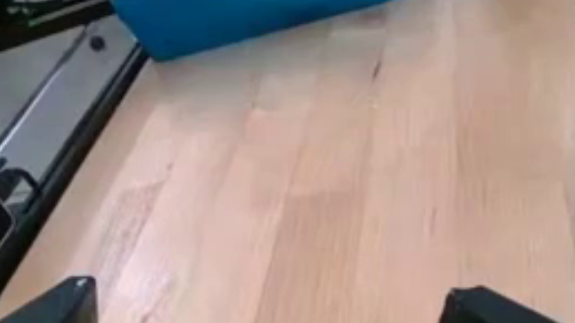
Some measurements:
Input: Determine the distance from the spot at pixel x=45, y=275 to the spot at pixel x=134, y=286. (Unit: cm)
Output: 7.6 cm.
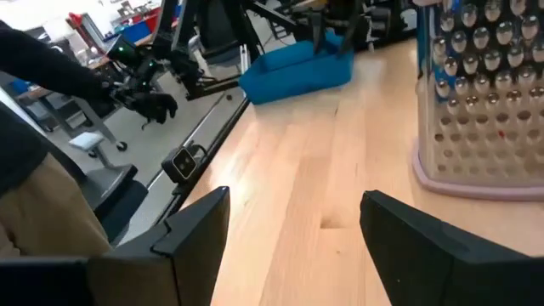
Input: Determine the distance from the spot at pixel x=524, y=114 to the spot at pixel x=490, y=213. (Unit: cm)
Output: 8.7 cm.
